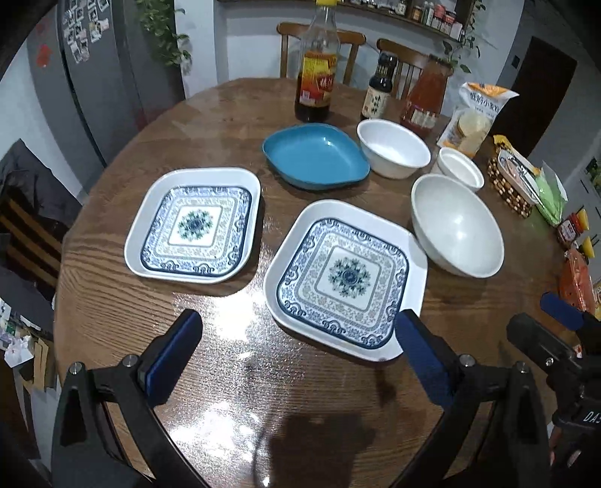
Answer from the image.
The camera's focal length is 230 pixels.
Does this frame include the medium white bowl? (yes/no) yes
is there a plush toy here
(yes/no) no
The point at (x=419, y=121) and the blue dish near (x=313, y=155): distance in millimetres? distance from the point at (x=419, y=121) to the blue dish near (x=313, y=155) is roughly 237 mm
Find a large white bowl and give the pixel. (x=456, y=227)
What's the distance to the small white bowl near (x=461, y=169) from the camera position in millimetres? Seen from the camera, the small white bowl near (x=461, y=169) lies at a depth of 283 mm.
